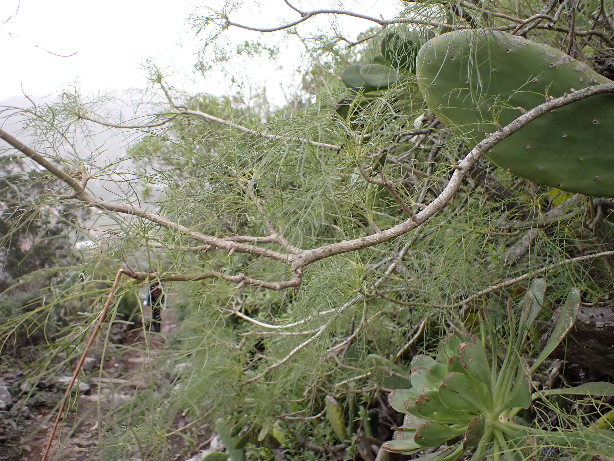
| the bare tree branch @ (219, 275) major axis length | 24 cm |
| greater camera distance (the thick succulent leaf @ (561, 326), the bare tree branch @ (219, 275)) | the thick succulent leaf |
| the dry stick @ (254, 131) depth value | 95 cm |
